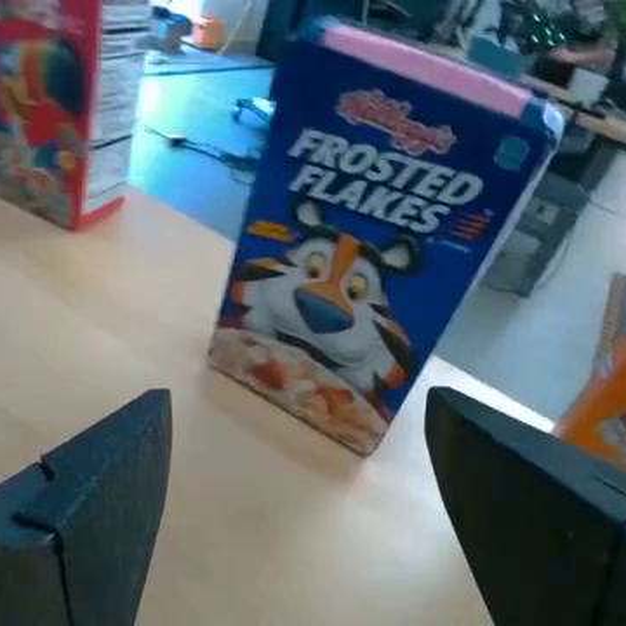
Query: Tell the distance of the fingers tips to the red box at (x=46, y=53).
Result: Approximately 19.9 cm.
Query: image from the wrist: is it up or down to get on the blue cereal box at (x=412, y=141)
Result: Looks like up.
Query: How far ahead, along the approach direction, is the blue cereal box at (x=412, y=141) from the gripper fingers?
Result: Close to 5.8 cm.
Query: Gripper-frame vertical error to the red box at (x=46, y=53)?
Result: It's 7.5 cm up in the gripper's frame.
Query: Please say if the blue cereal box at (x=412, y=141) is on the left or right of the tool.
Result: Going by the photo, right.
